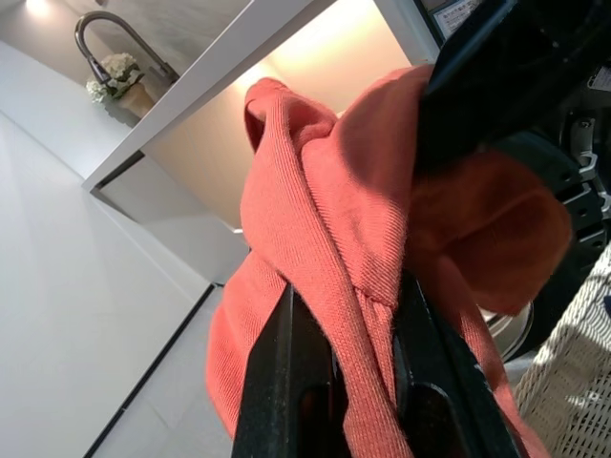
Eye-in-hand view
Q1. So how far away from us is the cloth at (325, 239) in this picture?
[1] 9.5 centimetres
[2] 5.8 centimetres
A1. 1

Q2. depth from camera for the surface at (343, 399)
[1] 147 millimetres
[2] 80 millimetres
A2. 2

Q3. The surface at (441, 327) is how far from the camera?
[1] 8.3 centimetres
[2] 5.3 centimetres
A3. 1

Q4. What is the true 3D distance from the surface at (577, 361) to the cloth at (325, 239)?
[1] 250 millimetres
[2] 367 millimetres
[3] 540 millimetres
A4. 2

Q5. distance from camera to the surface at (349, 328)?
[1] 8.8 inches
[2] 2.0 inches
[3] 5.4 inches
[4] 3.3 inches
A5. 4

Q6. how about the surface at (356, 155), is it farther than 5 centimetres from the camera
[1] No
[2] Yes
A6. 2

